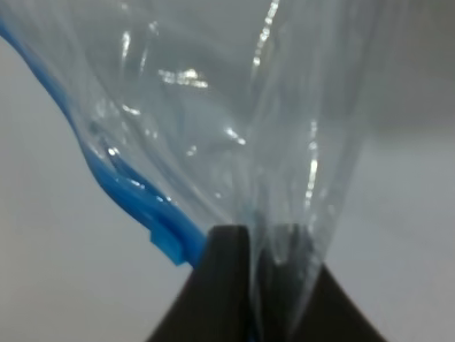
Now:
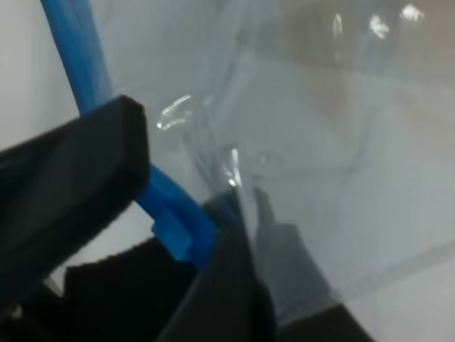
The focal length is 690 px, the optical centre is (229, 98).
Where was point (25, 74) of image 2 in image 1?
out of view
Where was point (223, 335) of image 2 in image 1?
on the gripper
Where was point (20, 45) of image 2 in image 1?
out of view
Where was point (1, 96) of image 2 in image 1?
out of view
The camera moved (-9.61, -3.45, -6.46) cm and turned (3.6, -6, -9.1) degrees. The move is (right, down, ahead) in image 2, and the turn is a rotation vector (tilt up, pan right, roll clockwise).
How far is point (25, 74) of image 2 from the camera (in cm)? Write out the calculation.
In image 1: out of view, so can't triangulate
Depth: about 52.9 cm
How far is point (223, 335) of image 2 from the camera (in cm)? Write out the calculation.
In image 1: it moves with the camera, so can't triangulate
Depth: about 8.3 cm
